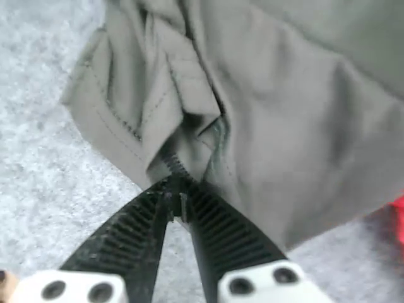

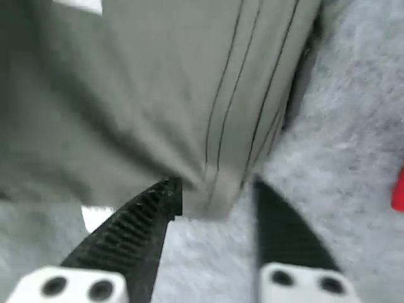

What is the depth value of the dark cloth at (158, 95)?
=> 137 millimeters
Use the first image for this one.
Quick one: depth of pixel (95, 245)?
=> 89 millimeters
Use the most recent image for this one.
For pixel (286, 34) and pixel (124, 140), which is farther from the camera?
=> Pixel (124, 140)
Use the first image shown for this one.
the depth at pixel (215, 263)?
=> 85 millimeters
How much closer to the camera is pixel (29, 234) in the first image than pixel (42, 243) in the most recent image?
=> 44 millimeters
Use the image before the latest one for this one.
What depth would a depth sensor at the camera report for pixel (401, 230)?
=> 119 millimeters
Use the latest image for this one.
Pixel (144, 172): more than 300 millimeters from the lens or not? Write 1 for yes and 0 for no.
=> 0
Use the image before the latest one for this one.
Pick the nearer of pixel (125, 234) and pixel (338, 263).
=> Pixel (125, 234)
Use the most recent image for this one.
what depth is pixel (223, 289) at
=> 199 millimeters
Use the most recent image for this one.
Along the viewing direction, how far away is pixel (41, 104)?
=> 144 millimeters
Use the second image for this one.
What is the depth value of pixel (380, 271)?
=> 187 millimeters
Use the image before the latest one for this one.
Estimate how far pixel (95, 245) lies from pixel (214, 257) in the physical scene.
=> 37 millimeters
